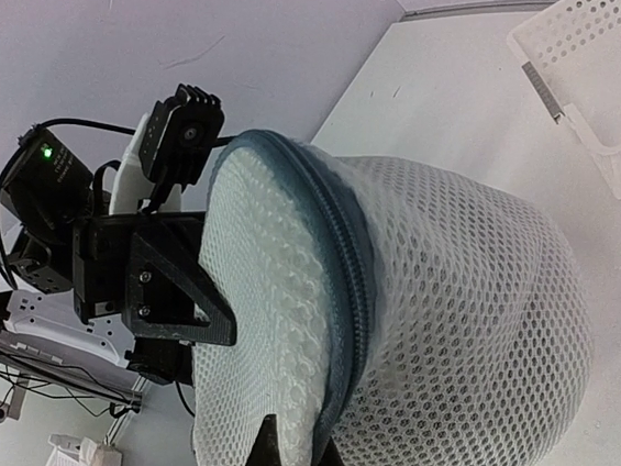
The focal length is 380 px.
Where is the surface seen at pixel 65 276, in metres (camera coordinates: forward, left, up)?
(0.266, 0.202, -0.035)

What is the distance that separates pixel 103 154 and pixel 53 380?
48.0cm

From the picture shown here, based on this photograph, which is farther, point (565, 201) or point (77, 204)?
point (565, 201)

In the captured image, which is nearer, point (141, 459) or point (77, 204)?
point (77, 204)

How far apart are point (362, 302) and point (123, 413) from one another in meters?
0.897

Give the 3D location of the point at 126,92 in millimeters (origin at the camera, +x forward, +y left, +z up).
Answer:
(546, 301, 234)

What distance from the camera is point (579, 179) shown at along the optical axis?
30.1cm

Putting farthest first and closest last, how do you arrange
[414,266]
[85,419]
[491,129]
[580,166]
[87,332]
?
1. [85,419]
2. [87,332]
3. [491,129]
4. [580,166]
5. [414,266]

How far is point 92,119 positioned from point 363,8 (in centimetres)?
55.8

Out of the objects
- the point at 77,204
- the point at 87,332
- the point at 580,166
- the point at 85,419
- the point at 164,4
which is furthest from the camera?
the point at 85,419

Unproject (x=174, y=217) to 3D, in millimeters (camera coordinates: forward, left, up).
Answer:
(217, 82, 10)

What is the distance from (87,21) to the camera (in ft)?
1.551

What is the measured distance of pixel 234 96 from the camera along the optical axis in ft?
2.062

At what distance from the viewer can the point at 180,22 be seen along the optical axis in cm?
54.6

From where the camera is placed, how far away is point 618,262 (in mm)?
245

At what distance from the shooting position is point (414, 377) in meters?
0.102

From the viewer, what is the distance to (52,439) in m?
0.685

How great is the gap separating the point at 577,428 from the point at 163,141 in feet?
1.141

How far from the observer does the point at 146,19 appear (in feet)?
1.699

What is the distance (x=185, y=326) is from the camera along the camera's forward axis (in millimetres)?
185

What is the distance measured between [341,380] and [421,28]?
71.7 centimetres

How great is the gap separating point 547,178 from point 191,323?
0.349 m

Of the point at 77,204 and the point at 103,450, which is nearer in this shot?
the point at 77,204
